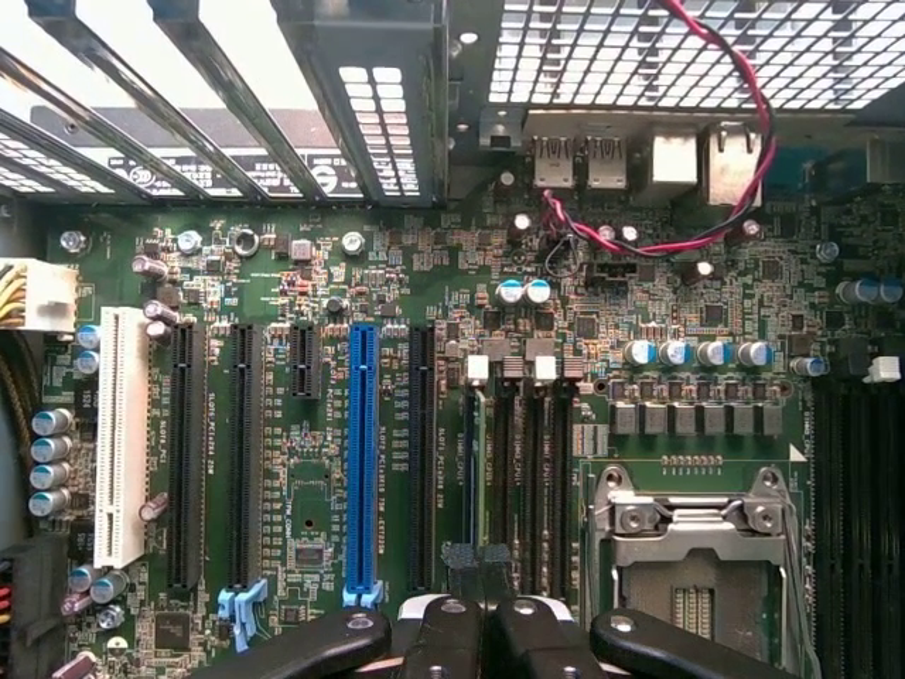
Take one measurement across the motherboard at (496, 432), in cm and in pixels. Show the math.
Actual size: about 26.9 cm
Edge pixels: (47, 434), (813, 431)
Size in pixels = sqrt((813 - 47)^2 + (434 - 431)^2) = 766 px
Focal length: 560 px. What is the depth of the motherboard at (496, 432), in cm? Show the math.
Distance = focal length * actual size / size in pixels = 560 * 26.9 / 766 = 19.7 cm
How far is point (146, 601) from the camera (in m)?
0.194
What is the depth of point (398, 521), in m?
0.196
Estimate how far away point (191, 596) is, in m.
0.194
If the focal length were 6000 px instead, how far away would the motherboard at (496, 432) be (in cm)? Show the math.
Distance = focal length * actual size / size in pixels = 6000 * 26.9 / 766 = 210.7 cm
